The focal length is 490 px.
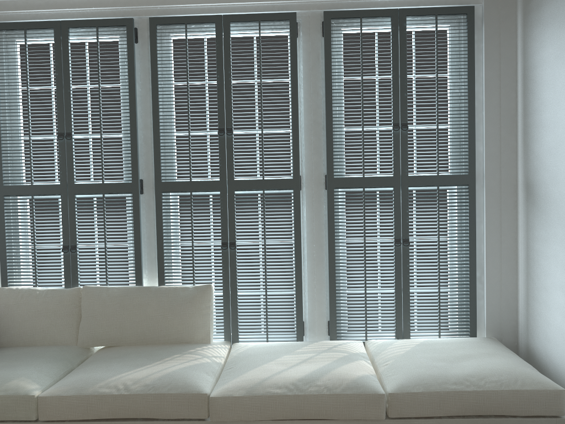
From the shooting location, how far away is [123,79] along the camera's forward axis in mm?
2880

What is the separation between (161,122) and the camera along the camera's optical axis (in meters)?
2.89

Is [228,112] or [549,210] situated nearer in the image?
[549,210]

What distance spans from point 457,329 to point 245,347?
124 centimetres

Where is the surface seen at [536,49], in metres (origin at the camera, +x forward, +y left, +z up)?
(2.58, -1.34, 0.86)

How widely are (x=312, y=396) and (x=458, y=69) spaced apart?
6.63ft

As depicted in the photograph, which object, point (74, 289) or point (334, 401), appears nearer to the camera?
point (334, 401)

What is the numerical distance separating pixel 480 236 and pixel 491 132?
0.61m

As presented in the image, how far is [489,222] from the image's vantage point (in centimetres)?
287

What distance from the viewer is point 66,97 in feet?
9.50

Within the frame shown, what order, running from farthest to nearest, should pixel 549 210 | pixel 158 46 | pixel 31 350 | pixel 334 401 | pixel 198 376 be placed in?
pixel 158 46 > pixel 31 350 > pixel 549 210 > pixel 198 376 > pixel 334 401

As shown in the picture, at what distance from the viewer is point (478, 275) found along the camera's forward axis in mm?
2920

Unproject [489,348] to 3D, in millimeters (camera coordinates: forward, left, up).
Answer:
(2574, -1087, -718)

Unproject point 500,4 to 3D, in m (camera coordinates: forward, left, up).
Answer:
(2.82, -1.25, 1.20)

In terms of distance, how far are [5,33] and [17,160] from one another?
0.78m

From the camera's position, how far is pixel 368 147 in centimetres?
286

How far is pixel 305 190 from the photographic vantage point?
293 centimetres

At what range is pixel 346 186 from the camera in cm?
287

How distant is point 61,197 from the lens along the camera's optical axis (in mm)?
2923

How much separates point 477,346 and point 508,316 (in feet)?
1.36

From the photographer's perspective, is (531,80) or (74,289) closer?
(531,80)

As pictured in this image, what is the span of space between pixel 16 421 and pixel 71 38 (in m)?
2.08

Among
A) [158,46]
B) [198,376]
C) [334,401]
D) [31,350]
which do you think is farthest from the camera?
[158,46]
